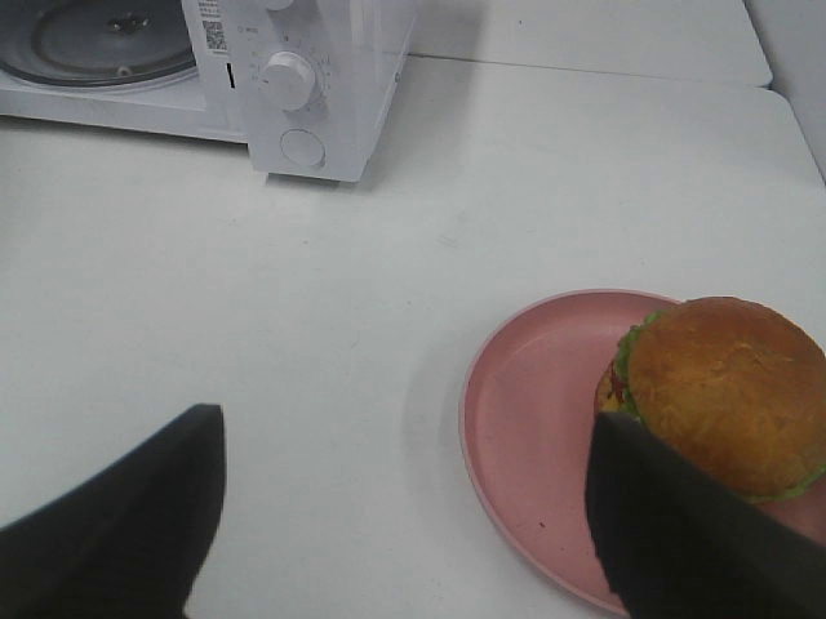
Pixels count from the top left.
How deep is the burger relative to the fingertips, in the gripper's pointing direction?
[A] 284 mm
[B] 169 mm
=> B
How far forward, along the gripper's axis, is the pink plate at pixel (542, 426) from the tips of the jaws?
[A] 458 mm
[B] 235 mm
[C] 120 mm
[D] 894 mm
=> B
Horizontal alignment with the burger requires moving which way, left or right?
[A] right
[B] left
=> A
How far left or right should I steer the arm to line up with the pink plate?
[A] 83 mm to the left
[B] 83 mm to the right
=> B
